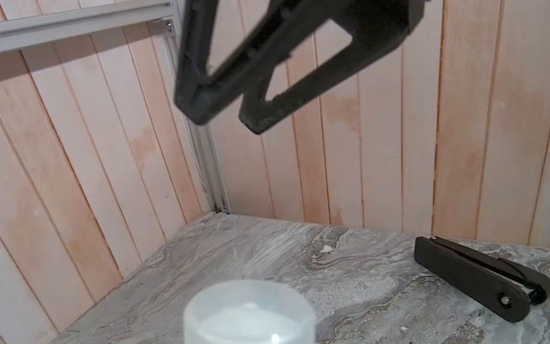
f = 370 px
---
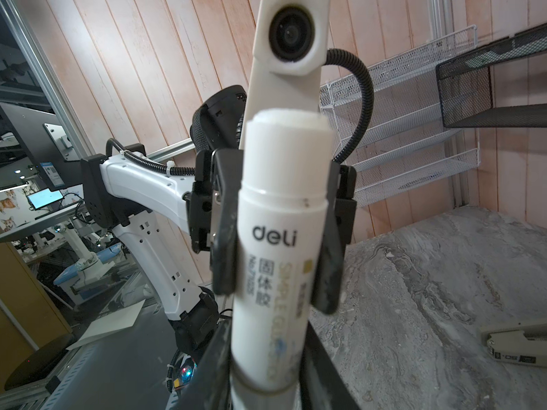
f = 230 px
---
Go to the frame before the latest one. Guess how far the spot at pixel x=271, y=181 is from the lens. 30.9 inches
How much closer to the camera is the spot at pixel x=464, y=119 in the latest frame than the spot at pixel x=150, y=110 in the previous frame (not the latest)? 7.1 inches
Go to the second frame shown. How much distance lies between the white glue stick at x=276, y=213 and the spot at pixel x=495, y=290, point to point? 22.7 inches
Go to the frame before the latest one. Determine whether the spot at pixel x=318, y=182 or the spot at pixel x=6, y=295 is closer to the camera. The spot at pixel x=6, y=295
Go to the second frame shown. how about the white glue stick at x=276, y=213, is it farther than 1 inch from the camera Yes
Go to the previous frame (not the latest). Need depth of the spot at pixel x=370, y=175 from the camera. 27.0 inches
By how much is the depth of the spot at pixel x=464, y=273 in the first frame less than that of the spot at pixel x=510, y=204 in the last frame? 5.9 inches
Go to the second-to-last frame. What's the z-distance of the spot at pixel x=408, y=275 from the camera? 20.0 inches
